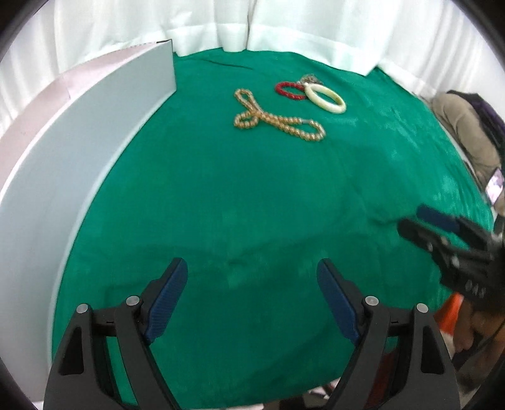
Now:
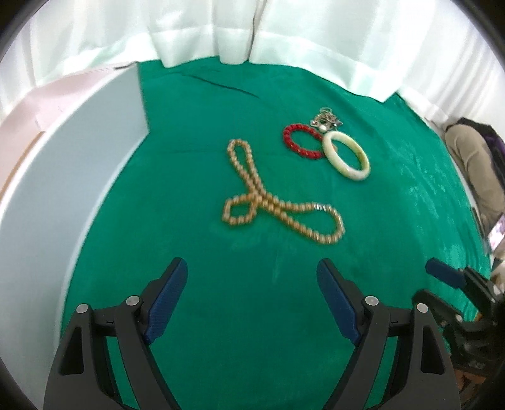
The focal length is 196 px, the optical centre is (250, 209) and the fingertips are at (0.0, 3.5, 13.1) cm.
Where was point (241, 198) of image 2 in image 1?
[247, 113]
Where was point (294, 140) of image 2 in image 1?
[283, 89]
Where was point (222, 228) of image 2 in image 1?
[234, 128]
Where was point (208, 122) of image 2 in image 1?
[219, 83]
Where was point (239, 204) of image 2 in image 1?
[245, 117]
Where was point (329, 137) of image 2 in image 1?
[309, 86]
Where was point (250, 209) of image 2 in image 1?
[253, 118]
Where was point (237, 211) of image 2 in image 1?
[244, 119]
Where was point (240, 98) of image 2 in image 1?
[241, 71]
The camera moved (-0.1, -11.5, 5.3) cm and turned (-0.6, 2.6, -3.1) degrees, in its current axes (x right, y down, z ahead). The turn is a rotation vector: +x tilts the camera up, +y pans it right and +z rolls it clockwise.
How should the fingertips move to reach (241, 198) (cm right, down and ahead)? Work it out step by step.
In image 1: (247, 113)
Lens distortion: too large to triangulate
Estimated depth ≈ 17.5 cm
Right of the camera = (x − centre x) × depth ÷ focal length = (241 − 250) × 17.5 ÷ 196 = -0.8 cm
Down from the camera = (y − centre y) × depth ÷ focal length = (198 − 209) × 17.5 ÷ 196 = -1.0 cm
From the fingertips = (right, down, depth) − fingertips = (-0.8, -1.0, 17.5) − (0.0, 3.5, 13.1) = (-0.8, -4.5, 4.4) cm
Is that point where the fingertips would close? no
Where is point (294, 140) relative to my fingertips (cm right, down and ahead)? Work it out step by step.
In image 1: (283, 89)
Lens distortion: too large to triangulate
Estimated depth ≈ 23.1 cm
Right of the camera ≈ 5.4 cm
Down from the camera ≈ -8.6 cm
From the fingertips = (right, down, depth) − fingertips = (5.4, -8.6, 23.1) − (0.0, 3.5, 13.1) = (5.4, -12.1, 10.0) cm
Is that point where the fingertips would close? no
